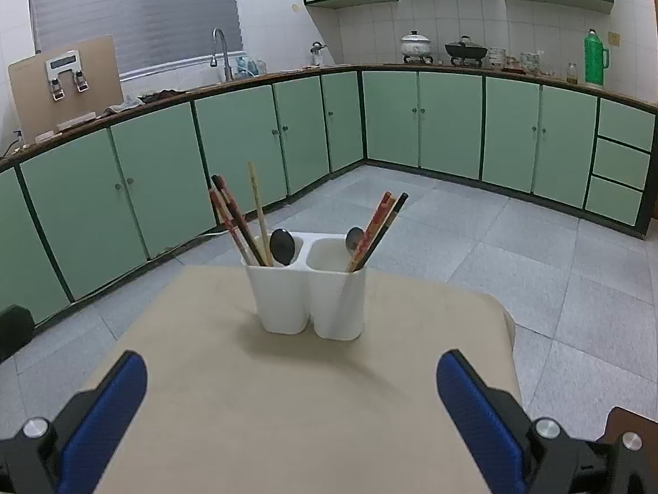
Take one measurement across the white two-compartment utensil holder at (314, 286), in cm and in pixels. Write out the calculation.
Actual span ≈ 14.2 cm
Opposite edges: (250, 283), (365, 288)
Apparent span = √((365 − 250)² + (288 − 283)²) = 115 px
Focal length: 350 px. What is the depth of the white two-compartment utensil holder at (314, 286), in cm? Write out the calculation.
Distance = focal length × actual span / apparent span = 350 × 14.2 / 115 = 43.2 cm
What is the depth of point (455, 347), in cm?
42.2
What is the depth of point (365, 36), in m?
2.616
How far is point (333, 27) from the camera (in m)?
2.697
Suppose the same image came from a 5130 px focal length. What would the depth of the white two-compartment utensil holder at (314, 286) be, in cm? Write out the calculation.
Distance = focal length × actual span / apparent span = 5130 × 14.2 / 115 = 633.4 cm
